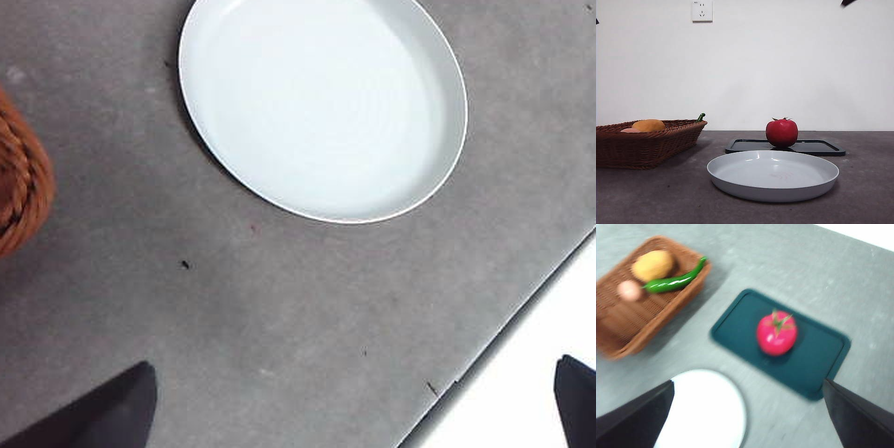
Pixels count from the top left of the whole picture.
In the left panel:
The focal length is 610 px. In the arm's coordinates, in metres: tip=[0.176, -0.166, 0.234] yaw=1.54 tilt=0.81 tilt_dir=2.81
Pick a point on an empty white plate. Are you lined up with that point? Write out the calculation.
Empty white plate: pixel (322, 83)
Spot straight below the gripper: (237, 444)
Offset right in the image ≈ 0.037 m
Offset up in the image ≈ 0.220 m
Image right, in the arm's axes = (cos(yaw), sin(yaw)) = (cos(1.54), sin(1.54)) = (0.031, 1.000)
Image up, in the arm's axes = (-sin(yaw), cos(yaw)) = (-1.000, 0.031)
Move = offset right * image right + offset up * image up = 0.037 * (0.031, 1.000) + 0.220 * (-1.000, 0.031) = (-0.219, 0.044) m
New position = tip + move = (0.176, -0.166) + (-0.219, 0.044) = (-0.043, -0.122) m
Length of the move = sqrt((-0.219)^2 + 0.044^2) = 0.223 m
Lined up (within 0.02 m)? 0.223 >= 0.02, so no
